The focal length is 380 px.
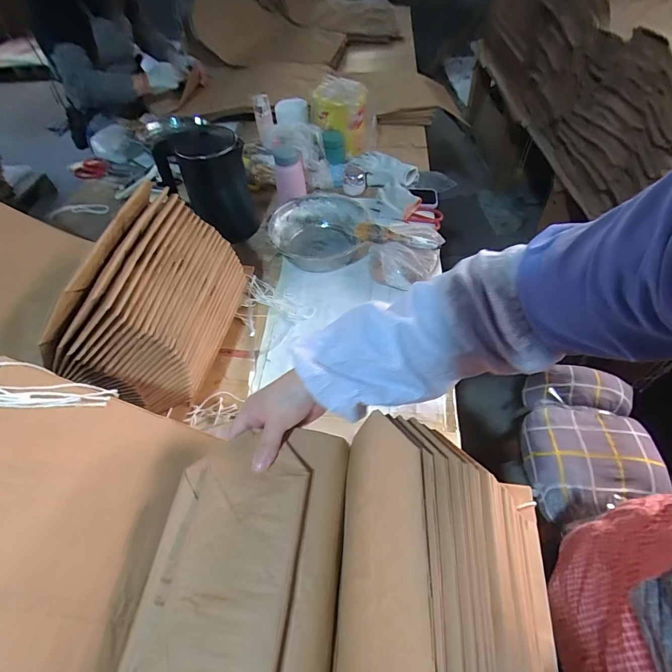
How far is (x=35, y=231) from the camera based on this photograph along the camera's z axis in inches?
31.26

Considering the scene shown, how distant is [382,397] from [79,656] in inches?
13.73

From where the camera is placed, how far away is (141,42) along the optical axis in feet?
5.25

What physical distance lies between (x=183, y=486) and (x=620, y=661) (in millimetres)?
461

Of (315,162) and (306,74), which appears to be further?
(306,74)

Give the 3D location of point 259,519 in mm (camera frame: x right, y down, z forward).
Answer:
(-72, 171, 351)

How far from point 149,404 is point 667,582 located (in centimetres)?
62.2

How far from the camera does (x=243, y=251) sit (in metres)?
0.91

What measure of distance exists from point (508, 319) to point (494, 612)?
0.22m

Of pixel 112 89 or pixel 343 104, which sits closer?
pixel 343 104

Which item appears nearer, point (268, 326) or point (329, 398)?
point (329, 398)

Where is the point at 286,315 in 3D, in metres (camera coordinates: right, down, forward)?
(-0.102, -0.042, 0.774)

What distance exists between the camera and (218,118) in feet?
4.41

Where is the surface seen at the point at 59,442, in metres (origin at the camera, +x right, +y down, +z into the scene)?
(-0.280, 0.108, 0.381)

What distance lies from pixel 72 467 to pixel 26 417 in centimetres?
6.7

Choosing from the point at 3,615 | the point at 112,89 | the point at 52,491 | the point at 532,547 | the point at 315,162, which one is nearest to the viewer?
the point at 3,615

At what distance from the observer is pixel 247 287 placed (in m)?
0.79

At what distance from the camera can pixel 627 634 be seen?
361 mm

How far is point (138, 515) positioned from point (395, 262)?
617 millimetres

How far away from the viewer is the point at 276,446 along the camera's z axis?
0.38 m

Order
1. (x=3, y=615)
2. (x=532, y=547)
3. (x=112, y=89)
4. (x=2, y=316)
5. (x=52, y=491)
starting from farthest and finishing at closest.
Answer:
1. (x=112, y=89)
2. (x=2, y=316)
3. (x=532, y=547)
4. (x=52, y=491)
5. (x=3, y=615)

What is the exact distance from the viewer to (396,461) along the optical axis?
30.3cm

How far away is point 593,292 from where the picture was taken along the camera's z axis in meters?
0.25
